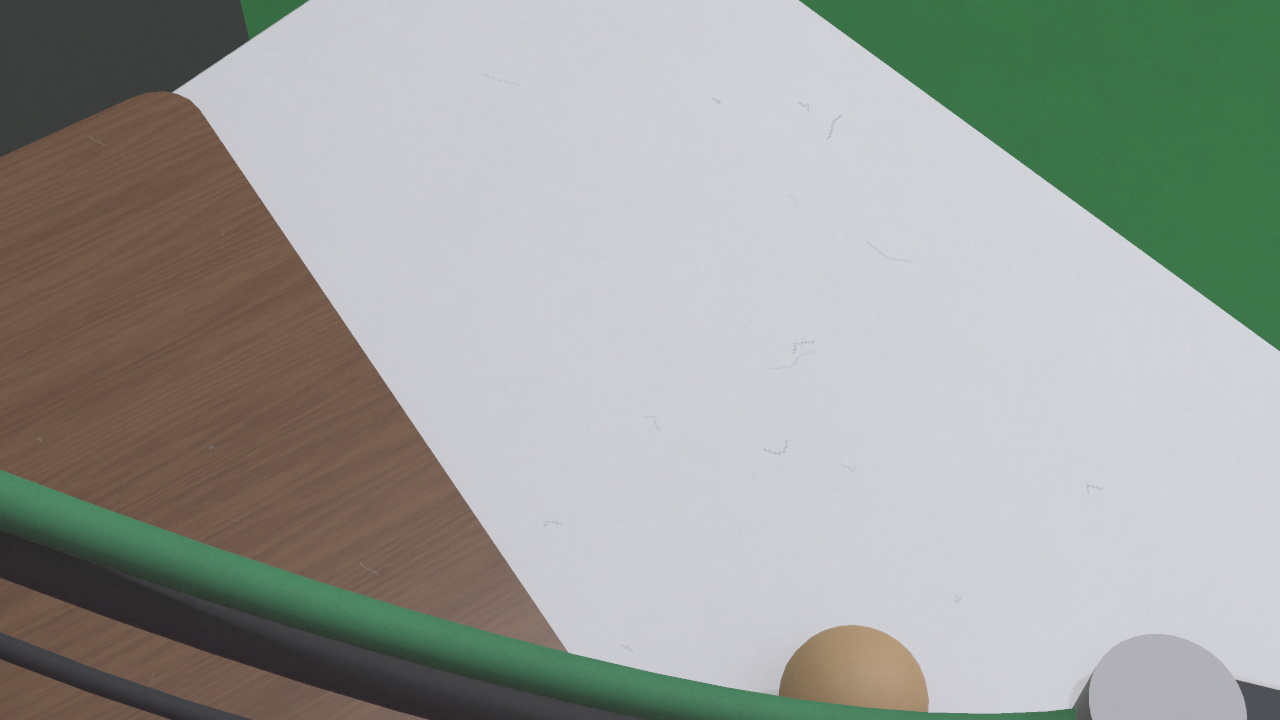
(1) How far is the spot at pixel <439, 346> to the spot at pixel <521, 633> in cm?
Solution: approx. 10.0 cm
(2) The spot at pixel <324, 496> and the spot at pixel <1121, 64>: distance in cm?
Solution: approx. 122.9 cm
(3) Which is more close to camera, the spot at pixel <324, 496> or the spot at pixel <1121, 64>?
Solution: the spot at pixel <324, 496>
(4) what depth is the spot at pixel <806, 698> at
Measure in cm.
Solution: approx. 48.8 cm
